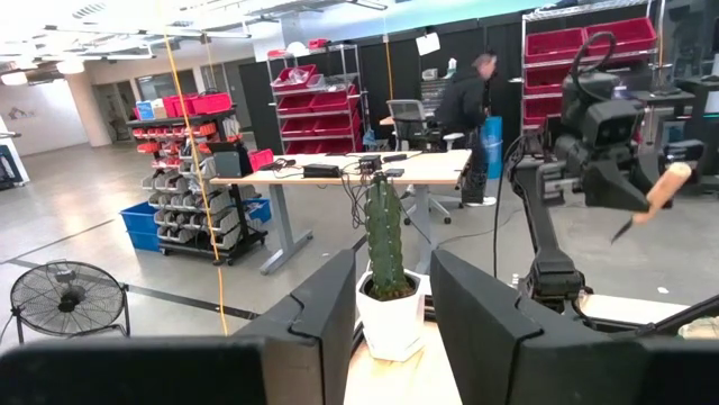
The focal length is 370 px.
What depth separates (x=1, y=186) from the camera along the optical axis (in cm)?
541.9

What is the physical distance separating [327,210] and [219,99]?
1725mm

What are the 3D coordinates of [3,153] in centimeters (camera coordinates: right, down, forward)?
(-527.6, -76.7, 530.5)

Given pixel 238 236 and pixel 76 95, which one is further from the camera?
pixel 76 95

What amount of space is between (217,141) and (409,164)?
149.3 centimetres

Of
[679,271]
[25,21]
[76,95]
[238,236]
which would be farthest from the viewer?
[76,95]

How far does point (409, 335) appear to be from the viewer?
2.340ft

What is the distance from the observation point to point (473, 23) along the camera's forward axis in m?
4.620

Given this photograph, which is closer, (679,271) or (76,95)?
(679,271)

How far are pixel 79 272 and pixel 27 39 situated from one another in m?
4.470

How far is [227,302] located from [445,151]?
6.345 feet

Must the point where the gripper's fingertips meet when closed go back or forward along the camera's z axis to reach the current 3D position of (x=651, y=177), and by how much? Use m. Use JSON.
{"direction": "forward", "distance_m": 0.294}

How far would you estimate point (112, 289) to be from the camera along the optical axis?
2.215 metres

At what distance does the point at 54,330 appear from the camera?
6.571 ft

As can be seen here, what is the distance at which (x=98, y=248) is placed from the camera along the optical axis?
3632mm

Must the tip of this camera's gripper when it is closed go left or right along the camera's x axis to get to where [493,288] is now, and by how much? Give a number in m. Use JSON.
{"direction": "right", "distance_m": 0.018}

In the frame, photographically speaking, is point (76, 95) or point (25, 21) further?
point (76, 95)

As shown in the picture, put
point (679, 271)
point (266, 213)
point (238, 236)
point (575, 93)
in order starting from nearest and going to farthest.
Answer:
point (575, 93)
point (679, 271)
point (238, 236)
point (266, 213)

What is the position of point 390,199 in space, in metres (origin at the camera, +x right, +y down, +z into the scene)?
(0.050, -0.011, 0.651)

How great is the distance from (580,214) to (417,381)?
10.486ft

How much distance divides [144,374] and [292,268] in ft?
9.866

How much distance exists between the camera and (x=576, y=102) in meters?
0.482

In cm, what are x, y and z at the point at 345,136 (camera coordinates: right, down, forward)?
(-24.9, -100.9, 532.9)

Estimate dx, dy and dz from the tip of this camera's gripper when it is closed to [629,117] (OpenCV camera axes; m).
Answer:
(0.304, -0.122, 0.313)

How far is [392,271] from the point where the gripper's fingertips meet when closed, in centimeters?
60.2

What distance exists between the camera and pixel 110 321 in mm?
2182

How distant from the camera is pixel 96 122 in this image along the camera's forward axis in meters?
5.661
